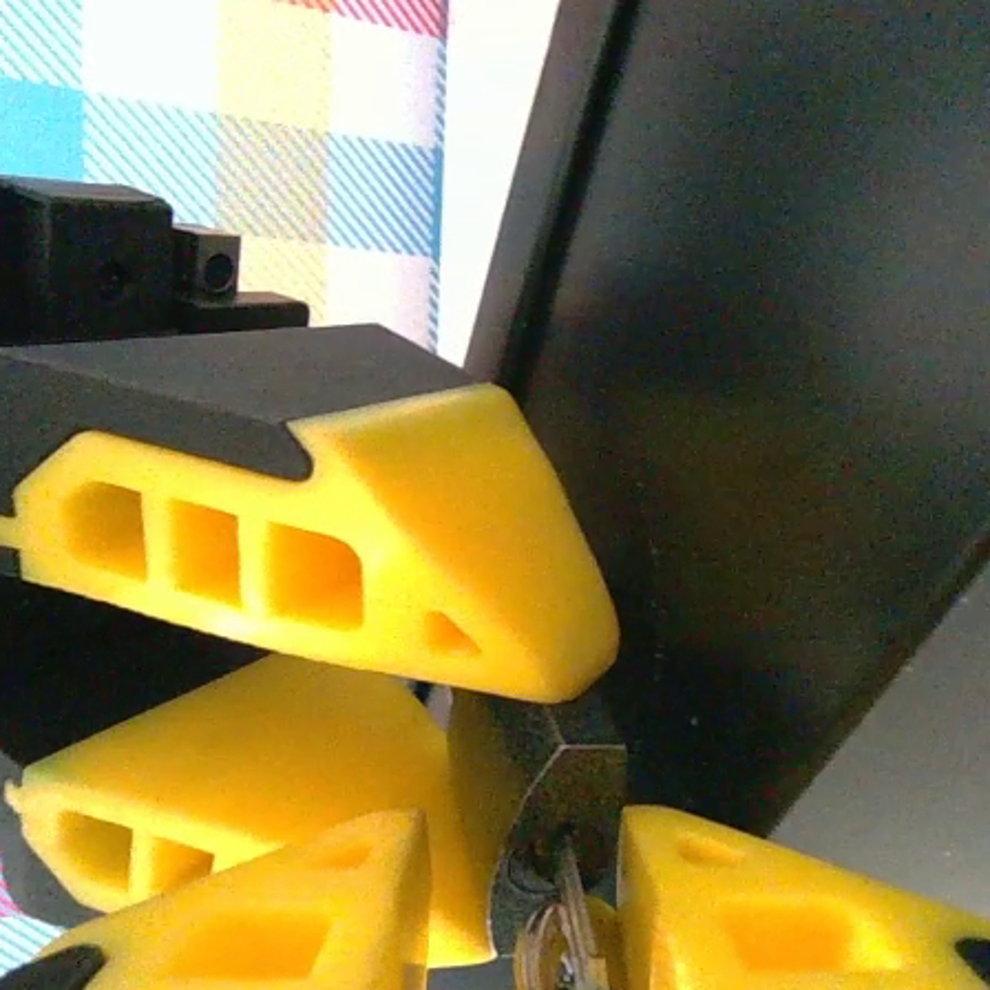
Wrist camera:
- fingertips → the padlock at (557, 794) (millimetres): 11
